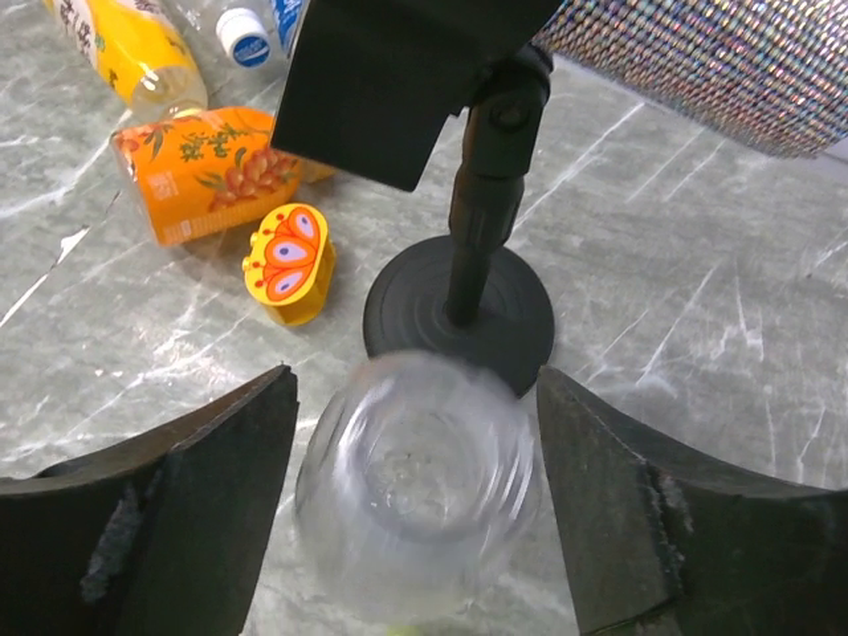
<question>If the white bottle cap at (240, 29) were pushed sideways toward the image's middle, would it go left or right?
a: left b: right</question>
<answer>b</answer>
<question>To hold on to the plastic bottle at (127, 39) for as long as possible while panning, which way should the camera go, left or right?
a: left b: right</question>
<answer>a</answer>
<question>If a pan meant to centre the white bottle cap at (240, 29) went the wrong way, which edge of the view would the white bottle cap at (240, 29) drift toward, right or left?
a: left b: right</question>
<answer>a</answer>
